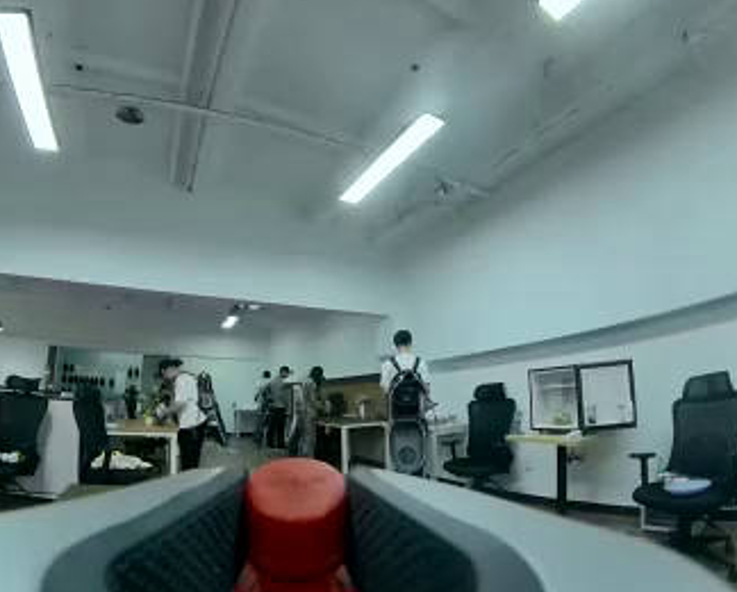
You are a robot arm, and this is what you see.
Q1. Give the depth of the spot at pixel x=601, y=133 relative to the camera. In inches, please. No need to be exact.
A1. 101 inches.

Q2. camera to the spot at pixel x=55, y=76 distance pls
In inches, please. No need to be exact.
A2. 72 inches.

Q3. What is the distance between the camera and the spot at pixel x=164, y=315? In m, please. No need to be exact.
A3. 5.14 meters.

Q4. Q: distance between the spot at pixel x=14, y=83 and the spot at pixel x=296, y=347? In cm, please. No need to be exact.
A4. 549 centimeters.

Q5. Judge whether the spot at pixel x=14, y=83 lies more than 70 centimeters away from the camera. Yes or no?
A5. Yes.

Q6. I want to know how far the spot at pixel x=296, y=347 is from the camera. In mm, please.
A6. 6127 millimeters.

